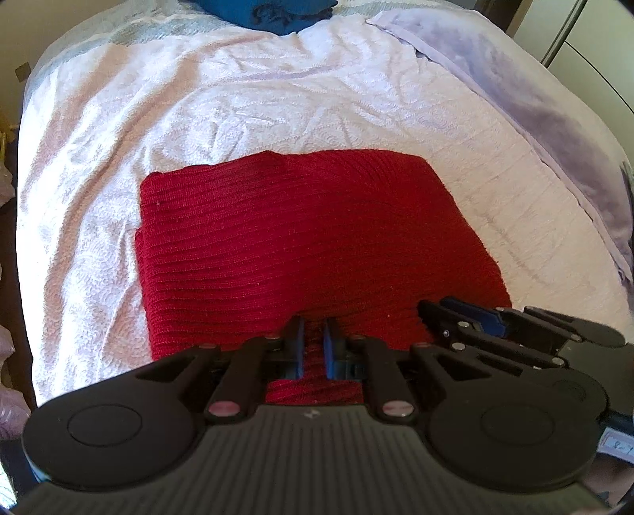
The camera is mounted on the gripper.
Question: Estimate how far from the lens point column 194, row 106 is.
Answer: 26.1 cm.

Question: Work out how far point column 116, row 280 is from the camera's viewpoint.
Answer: 16.7 cm.

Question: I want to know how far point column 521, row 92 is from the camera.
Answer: 38.2 cm.

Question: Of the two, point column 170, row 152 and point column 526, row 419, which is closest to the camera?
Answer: Point column 526, row 419.

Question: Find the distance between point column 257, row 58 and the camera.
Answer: 33.7 cm.

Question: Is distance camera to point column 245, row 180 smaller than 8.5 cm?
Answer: Nope.

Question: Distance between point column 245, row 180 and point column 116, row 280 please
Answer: 10.9 cm.

